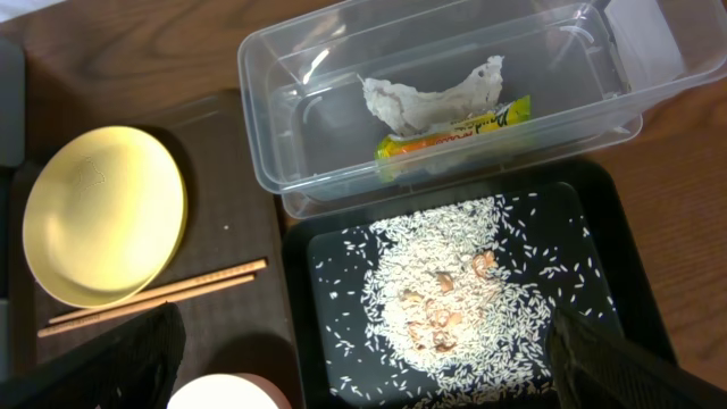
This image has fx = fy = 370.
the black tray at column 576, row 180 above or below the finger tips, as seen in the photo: Above
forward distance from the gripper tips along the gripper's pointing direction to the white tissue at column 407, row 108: 266 mm
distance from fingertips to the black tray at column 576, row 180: 286 mm
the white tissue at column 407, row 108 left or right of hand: Right
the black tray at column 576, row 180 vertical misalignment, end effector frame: 39 mm down
